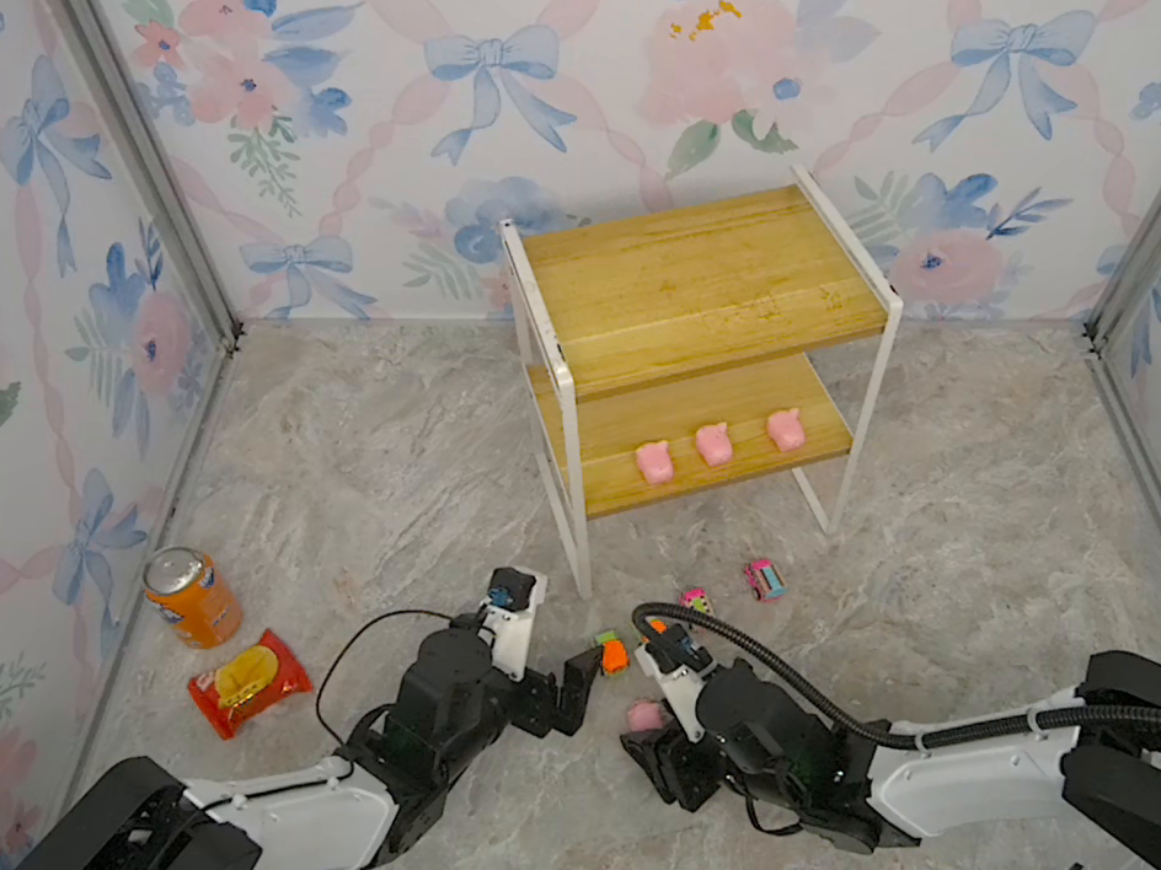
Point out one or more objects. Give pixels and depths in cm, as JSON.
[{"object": "wooden two-tier white-frame shelf", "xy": [672, 352], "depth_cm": 74.9}]
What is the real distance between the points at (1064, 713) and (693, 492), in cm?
40.5
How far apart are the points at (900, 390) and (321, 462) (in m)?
0.719
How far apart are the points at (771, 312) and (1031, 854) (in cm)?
53.8
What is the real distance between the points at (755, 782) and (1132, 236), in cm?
85.4
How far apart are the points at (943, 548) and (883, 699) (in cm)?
19.6
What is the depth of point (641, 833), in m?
0.832
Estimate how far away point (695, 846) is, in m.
0.824
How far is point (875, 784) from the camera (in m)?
0.626
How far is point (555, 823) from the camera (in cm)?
84.0
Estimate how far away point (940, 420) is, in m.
1.132
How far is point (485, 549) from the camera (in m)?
1.016
